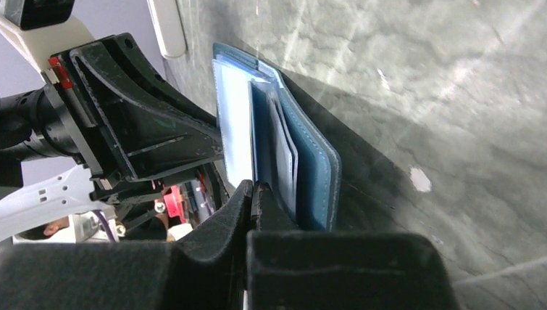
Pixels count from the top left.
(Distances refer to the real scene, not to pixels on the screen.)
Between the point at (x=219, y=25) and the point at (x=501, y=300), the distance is 21.9 cm.
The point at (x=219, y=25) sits 22.6 cm from the camera.
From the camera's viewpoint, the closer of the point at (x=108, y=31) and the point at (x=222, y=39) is the point at (x=222, y=39).
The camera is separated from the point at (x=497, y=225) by 7.1 cm.
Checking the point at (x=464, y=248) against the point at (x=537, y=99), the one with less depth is the point at (x=537, y=99).
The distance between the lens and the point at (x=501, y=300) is 7.5 cm.
